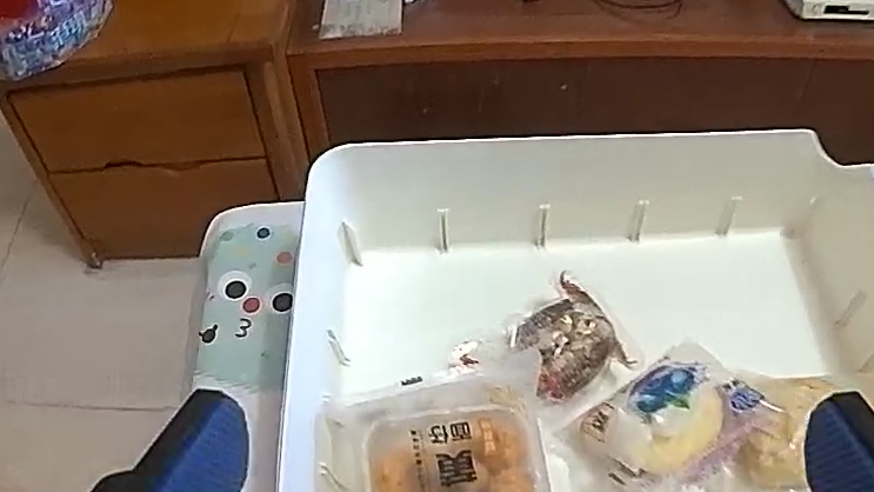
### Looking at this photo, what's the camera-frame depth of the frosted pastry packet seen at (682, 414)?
13.0 inches

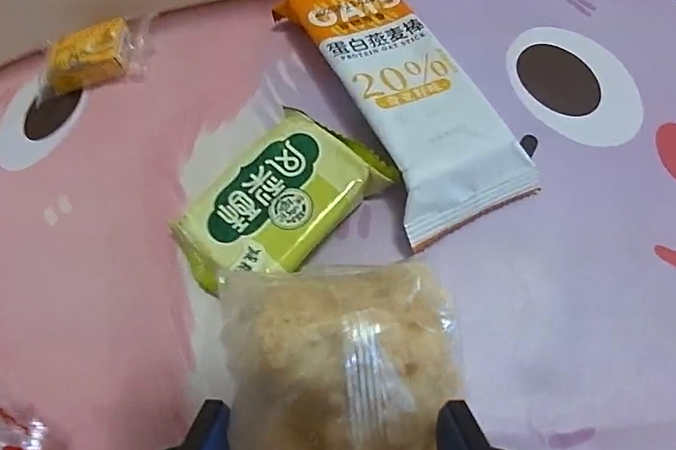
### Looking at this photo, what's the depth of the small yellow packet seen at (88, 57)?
6.6 inches

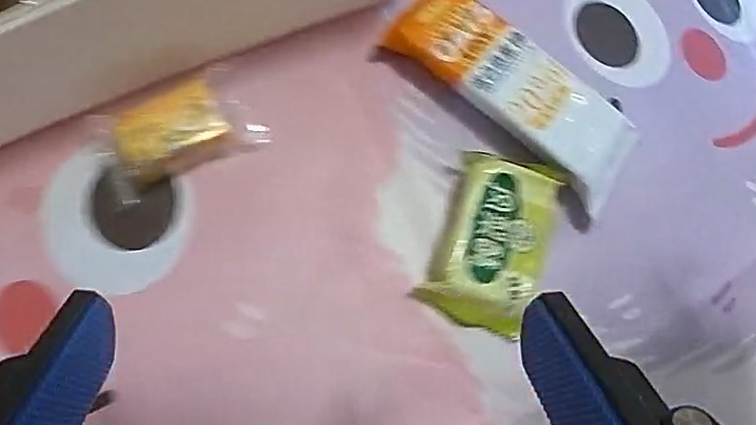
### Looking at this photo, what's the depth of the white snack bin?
8.1 inches

